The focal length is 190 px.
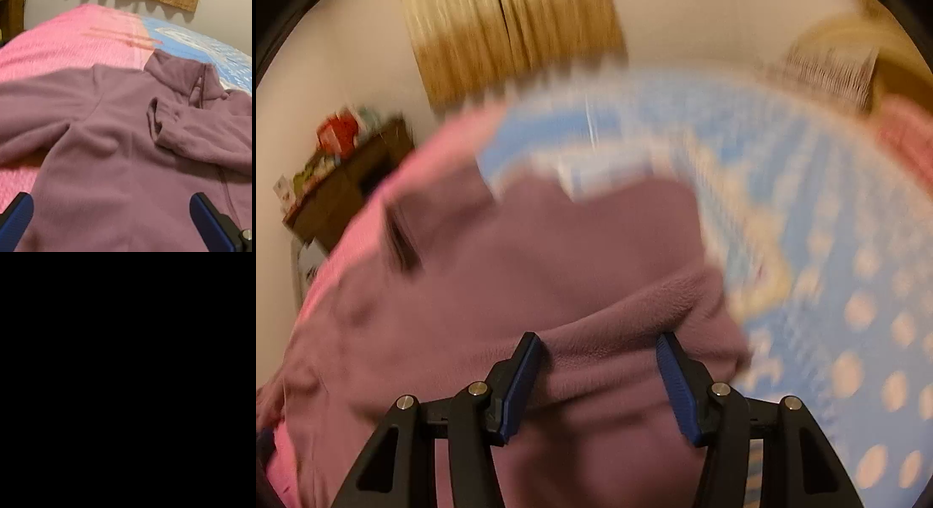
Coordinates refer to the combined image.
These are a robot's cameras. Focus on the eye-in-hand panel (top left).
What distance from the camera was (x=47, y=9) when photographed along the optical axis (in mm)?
1626

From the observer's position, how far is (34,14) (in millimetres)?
1651

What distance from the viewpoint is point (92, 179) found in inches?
6.58

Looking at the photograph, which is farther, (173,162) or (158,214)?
(173,162)

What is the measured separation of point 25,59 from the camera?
320 millimetres

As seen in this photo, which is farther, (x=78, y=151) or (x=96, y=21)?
(x=96, y=21)

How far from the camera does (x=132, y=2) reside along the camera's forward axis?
1.629 metres

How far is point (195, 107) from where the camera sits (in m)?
0.332

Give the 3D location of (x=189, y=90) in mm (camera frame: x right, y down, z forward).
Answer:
(115, -65, 332)

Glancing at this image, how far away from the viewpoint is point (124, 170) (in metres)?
0.189

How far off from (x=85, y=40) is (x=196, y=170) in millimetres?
425

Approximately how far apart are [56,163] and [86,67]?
0.217 meters

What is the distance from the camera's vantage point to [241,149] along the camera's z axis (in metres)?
0.262

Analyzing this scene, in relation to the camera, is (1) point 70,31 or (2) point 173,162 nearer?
(2) point 173,162

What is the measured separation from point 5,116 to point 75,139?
82 mm

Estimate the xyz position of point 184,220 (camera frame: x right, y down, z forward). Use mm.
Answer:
(60, 93, 170)

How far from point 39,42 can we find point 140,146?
1.239 ft
